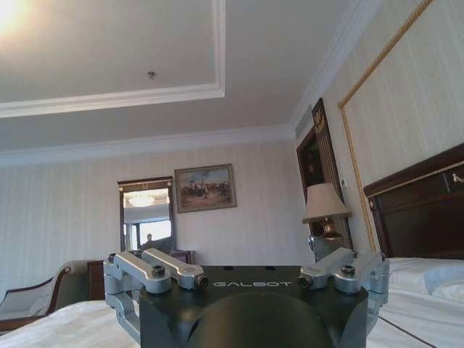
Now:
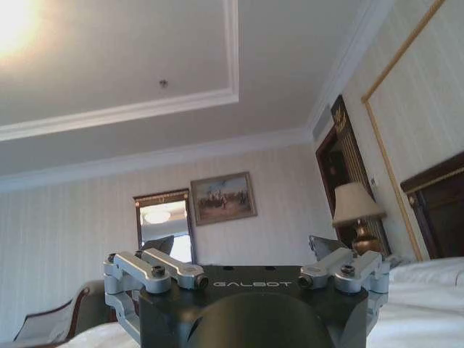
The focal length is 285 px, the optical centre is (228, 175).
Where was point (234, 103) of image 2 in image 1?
[220, 98]
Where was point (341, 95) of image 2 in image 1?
[321, 98]
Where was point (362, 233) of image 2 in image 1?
[328, 229]
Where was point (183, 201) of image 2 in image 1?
[166, 189]
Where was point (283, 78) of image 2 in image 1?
[268, 78]
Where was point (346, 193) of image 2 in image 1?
[317, 192]
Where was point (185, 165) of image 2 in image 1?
[170, 154]
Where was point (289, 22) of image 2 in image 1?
[275, 27]
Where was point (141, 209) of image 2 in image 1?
[125, 193]
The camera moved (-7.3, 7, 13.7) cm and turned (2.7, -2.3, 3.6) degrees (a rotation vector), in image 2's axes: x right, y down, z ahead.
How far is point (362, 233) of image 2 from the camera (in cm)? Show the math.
In image 1: (328, 229)
Lens distortion: small
With the camera's turn undone = (328, 229) rotated by (-2.7, 2.3, -3.6) degrees = (346, 237)
Disparity in x = 346 - 362 = -16 px
Pixels from centre = 346 - 228 = 118 px
Depth = (focal length · move right - pixels from centre · move ahead) / disparity = (285 · (-7.3) - 118 · 13.7) / (-16) = (-2080.5 - 1616.6) / (-16) = -3697.1 / (-16) = 231.1 cm
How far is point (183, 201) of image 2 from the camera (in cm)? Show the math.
In image 1: (166, 189)
Lens distortion: small
With the camera's turn undone = (166, 189) rotated by (-2.7, 2.3, -3.6) degrees = (179, 206)
Disparity in y = 206 - 201 = 5 px, too small to triangulate
Estimated depth ≈ 367.5 cm
